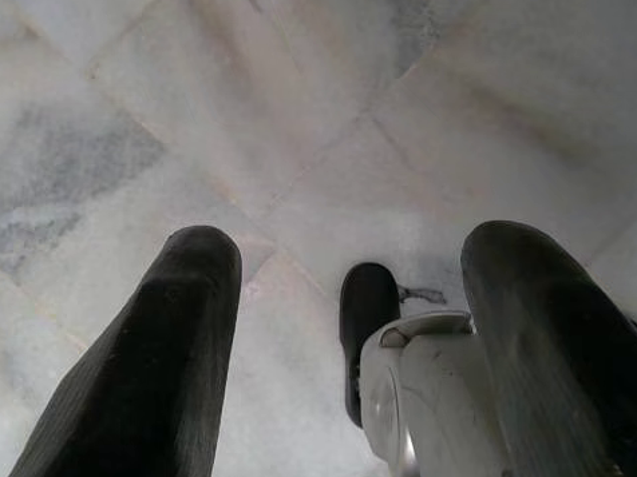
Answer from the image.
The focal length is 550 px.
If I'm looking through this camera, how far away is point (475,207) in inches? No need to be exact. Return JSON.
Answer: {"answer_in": 26}
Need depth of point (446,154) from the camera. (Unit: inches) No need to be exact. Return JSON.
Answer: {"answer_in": 26}
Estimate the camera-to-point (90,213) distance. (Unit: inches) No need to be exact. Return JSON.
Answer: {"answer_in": 26}
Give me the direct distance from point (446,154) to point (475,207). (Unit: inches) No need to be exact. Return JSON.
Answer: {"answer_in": 3}
